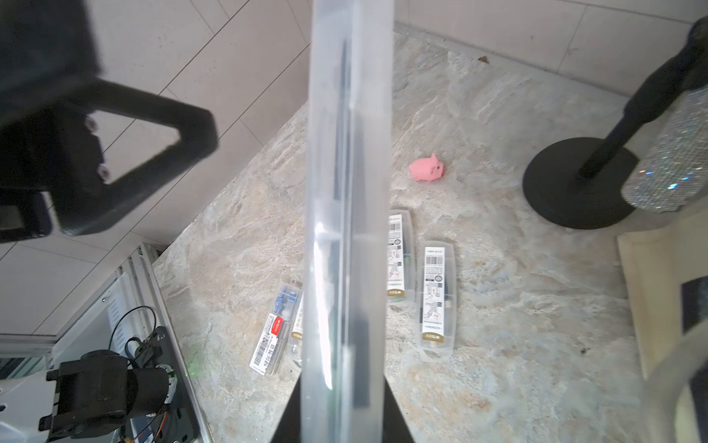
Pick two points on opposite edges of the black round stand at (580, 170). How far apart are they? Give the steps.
Actual span ≈ 11.4 cm
Edges: (576, 228), (583, 137)
Span in pixels = sqrt((583 - 576)^2 + (228 - 137)^2) = 91 px
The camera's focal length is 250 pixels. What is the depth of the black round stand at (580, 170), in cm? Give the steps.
Depth = focal length * actual span / span in pixels = 250 * 11.4 / 91 = 31.3 cm
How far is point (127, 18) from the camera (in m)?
0.379
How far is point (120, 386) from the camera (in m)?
0.331
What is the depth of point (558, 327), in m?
0.271
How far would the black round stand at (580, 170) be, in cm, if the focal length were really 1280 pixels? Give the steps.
Depth = focal length * actual span / span in pixels = 1280 * 11.4 / 91 = 160.4 cm
